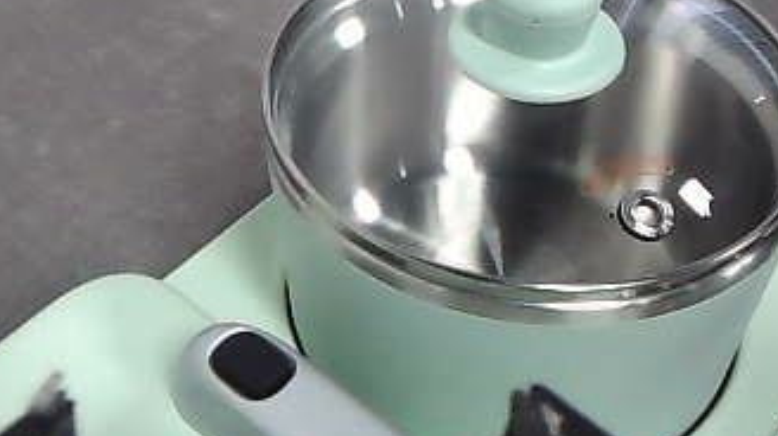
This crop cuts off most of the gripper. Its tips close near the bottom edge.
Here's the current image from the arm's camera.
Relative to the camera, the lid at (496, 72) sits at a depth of 0.299 meters.
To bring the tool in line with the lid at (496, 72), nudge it right.
